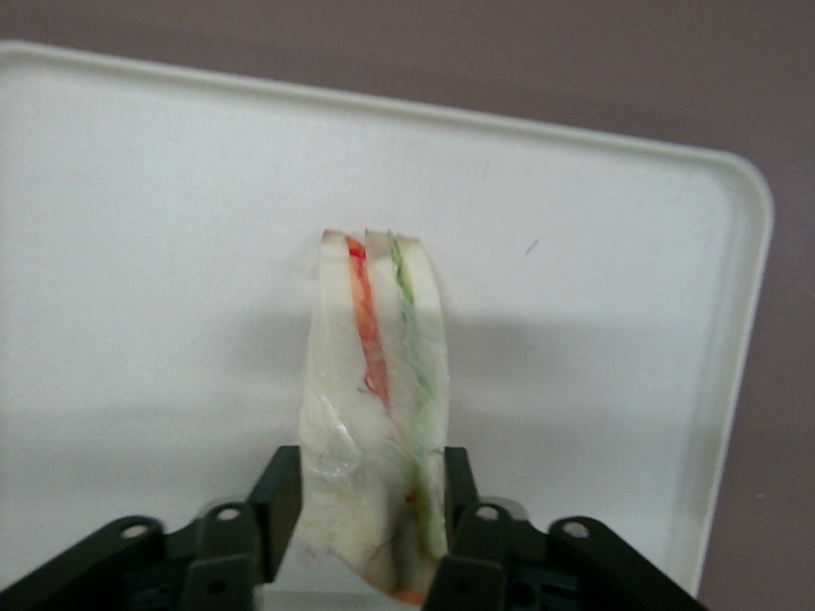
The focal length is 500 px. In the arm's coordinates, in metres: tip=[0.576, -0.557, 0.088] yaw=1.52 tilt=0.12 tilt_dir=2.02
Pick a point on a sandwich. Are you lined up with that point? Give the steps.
Sandwich: at (372, 393)
Spot straight below the gripper: (372, 454)
Gap right in the image ~ 0.001 m
Gap up in the image ~ 0.020 m
Image right, in the arm's axes = (cos(yaw), sin(yaw)) = (cos(1.52), sin(1.52)) = (0.051, 0.999)
Image up, in the arm's axes = (-sin(yaw), cos(yaw)) = (-0.999, 0.051)
Move = gap right * image right + gap up * image up = 0.001 * (0.051, 0.999) + 0.020 * (-0.999, 0.051) = (-0.020, 0.002) m
Target = tip + move = (0.576, -0.557) + (-0.020, 0.002) = (0.556, -0.555) m
Distance to move = sqrt((-0.020)**2 + 0.002**2) = 0.02010 m
Lined up (within 0.02 m)? 0.02010 >= 0.02, so no
